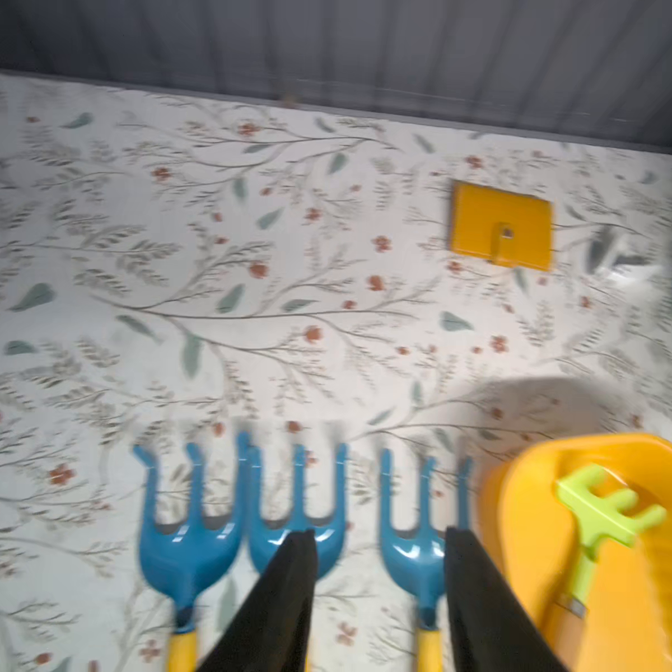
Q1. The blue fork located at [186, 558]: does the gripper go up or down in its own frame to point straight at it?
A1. down

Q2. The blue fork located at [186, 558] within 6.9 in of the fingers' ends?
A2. no

